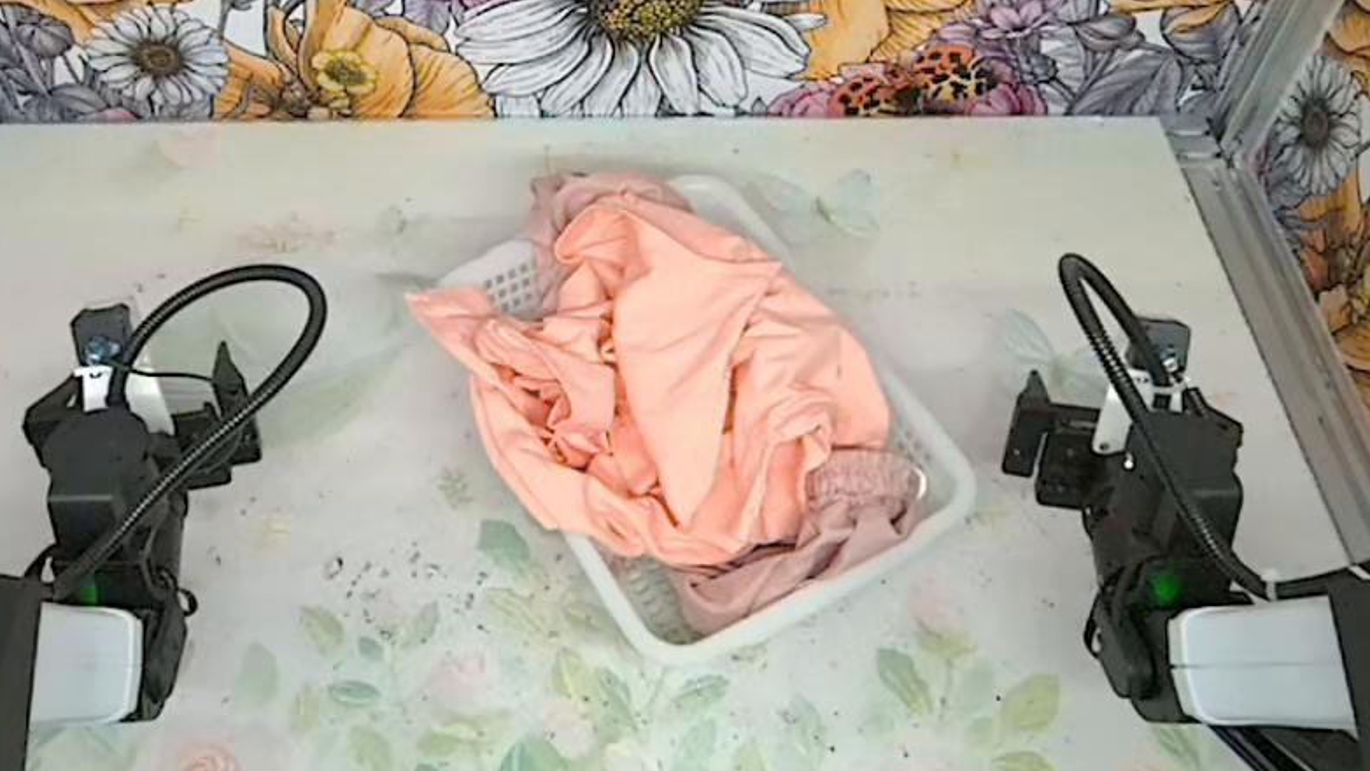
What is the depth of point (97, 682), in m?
0.657
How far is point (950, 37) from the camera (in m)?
1.207
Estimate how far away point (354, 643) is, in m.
0.919
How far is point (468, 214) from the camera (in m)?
1.168
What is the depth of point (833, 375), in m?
0.911
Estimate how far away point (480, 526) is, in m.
0.977
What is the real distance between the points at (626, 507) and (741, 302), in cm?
16.1
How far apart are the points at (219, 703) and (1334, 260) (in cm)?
97.5
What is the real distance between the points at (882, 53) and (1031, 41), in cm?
13.5
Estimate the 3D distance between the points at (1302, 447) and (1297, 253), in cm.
24.7
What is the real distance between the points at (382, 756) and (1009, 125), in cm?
81.3
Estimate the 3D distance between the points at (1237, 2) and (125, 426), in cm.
100.6
